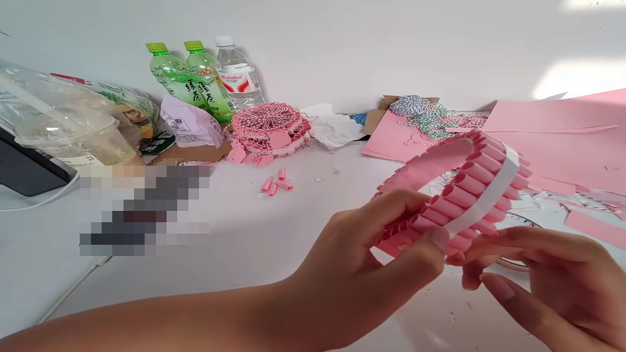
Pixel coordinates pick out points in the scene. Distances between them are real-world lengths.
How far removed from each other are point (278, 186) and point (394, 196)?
9.50 inches

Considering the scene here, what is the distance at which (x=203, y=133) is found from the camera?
402 millimetres

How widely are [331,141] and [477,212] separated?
0.344 metres

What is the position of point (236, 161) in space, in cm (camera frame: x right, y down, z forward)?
(-13.2, -3.6, 41.0)

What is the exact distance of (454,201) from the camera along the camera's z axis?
0.351 ft

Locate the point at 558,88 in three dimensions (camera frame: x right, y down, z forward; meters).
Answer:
(0.585, -0.273, 0.453)

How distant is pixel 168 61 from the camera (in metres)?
0.439

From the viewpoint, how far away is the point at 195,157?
1.422 feet

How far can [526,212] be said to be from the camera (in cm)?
25.7

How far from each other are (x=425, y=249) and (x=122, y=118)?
48.1cm

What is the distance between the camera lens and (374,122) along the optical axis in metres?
0.458

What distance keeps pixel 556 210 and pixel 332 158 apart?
1.029 feet

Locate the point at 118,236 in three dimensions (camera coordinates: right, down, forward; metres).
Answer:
(-0.234, 0.095, 0.314)

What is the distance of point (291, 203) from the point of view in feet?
1.051

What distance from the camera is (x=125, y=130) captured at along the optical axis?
0.392 metres

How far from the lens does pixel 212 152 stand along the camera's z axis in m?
0.439

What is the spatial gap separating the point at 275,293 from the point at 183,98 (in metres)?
0.524

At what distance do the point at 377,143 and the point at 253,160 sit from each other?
22.6cm
